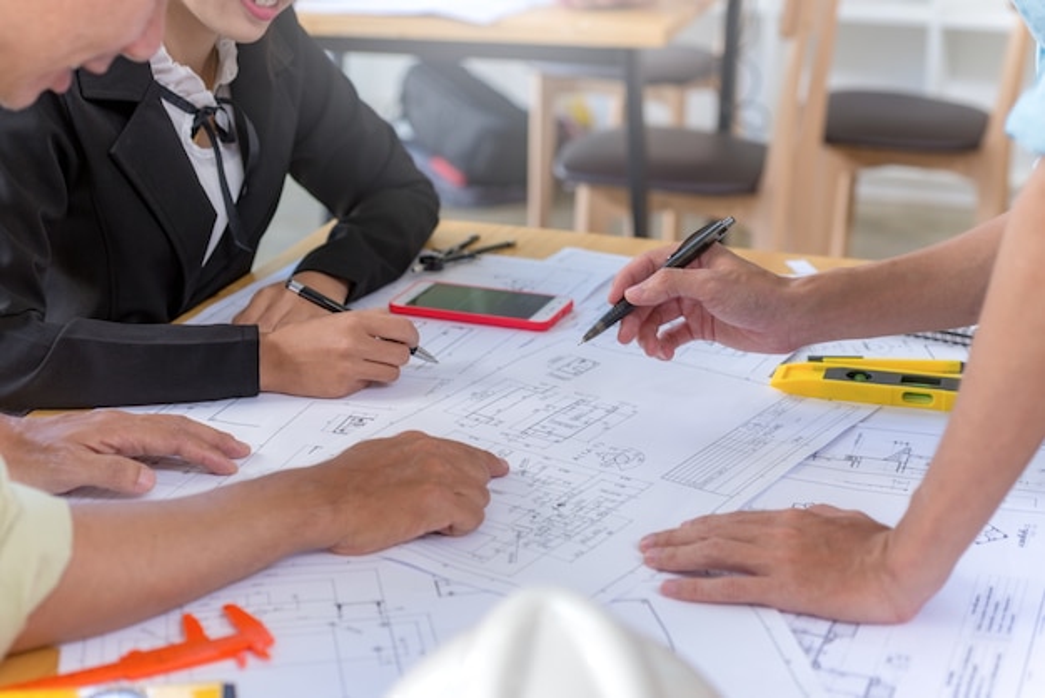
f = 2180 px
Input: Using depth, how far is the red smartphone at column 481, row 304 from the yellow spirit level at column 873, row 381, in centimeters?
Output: 31 cm
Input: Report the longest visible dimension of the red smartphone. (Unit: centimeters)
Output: 13 cm
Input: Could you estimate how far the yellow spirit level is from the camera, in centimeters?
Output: 149 cm
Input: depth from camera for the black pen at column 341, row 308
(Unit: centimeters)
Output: 161 cm
